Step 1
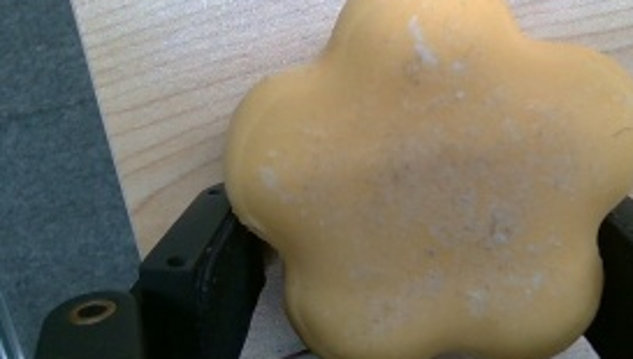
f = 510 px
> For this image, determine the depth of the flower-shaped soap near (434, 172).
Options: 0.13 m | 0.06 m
0.06 m
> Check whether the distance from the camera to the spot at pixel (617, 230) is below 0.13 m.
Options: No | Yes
Yes
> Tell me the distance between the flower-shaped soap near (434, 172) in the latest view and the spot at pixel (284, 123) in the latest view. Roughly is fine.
0.02 m
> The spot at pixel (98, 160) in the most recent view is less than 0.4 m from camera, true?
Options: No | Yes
No
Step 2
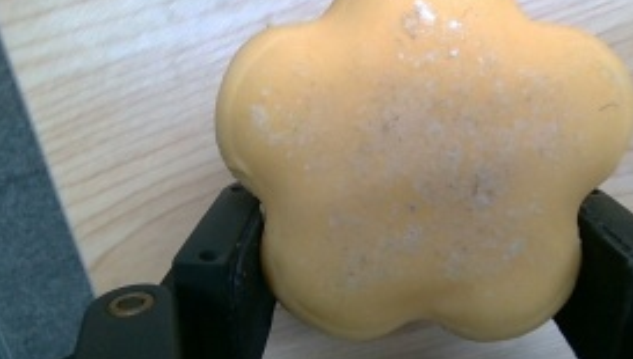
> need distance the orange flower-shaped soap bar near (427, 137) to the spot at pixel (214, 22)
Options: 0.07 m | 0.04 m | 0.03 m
0.07 m
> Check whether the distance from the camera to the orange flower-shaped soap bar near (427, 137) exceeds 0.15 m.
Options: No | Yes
No
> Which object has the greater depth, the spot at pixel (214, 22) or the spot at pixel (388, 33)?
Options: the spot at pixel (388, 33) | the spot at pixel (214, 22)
the spot at pixel (214, 22)
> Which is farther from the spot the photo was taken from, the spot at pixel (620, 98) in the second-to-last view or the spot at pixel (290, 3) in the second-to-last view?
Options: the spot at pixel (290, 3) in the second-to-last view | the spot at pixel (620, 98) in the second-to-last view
the spot at pixel (290, 3) in the second-to-last view
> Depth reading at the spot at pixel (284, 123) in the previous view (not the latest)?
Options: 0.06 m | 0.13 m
0.06 m
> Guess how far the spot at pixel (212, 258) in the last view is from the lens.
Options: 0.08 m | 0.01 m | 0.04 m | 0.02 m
0.08 m
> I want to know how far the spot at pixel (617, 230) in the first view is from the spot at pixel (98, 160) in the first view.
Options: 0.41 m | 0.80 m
0.80 m
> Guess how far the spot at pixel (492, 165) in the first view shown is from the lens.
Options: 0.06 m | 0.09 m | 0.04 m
0.06 m
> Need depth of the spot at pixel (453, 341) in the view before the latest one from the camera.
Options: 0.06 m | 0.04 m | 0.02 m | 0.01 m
0.06 m
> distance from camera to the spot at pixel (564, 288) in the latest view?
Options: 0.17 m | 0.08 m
0.08 m
